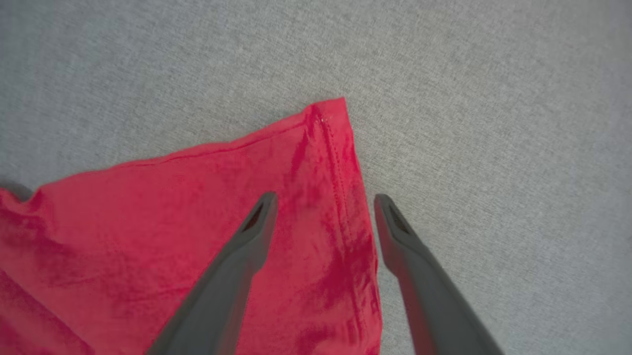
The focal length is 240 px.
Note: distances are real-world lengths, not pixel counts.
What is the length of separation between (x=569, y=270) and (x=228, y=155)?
0.823 feet

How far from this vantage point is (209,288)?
0.204ft

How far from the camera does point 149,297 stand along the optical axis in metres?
0.13

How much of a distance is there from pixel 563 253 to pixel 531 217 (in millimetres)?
43

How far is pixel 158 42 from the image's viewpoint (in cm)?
12.5

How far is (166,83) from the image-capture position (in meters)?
0.13

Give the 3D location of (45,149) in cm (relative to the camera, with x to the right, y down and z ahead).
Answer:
(-14.9, -1.5, 12.7)

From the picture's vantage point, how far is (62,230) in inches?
4.97

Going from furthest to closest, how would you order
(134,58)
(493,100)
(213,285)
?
(493,100)
(134,58)
(213,285)

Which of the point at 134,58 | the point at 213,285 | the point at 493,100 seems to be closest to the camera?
the point at 213,285

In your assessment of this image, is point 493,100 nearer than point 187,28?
No

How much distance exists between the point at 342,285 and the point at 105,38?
0.620 feet

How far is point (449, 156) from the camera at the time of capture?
148 millimetres

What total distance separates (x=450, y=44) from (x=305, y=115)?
0.10m

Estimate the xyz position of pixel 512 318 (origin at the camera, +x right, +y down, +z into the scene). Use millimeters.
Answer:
(142, 103, 167)

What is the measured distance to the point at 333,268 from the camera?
0.14m

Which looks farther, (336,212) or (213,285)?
(336,212)

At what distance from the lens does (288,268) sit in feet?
0.47

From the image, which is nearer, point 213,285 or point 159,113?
point 213,285

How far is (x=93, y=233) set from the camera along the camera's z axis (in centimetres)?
12.8

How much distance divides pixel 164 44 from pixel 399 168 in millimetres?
148

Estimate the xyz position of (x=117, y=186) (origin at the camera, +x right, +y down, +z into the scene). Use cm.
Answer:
(-10.7, 0.5, 12.8)
